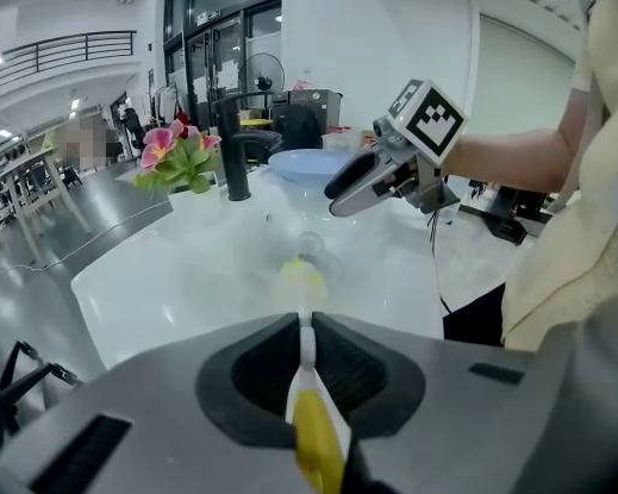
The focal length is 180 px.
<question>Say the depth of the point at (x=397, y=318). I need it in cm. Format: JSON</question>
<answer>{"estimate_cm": 16.4}</answer>
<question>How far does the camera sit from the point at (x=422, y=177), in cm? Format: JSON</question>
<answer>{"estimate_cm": 17.1}</answer>
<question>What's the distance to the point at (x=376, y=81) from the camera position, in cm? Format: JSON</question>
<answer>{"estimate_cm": 148.4}</answer>
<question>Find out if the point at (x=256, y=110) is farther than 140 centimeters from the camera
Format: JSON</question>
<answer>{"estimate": true}</answer>
